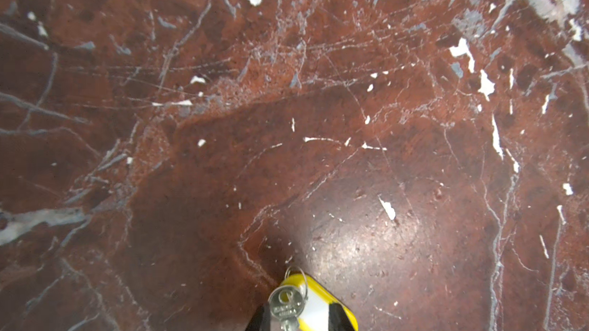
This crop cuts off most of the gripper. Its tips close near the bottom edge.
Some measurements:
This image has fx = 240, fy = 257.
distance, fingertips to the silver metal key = 1.7 centimeters
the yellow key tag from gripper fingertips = 2.3 centimeters
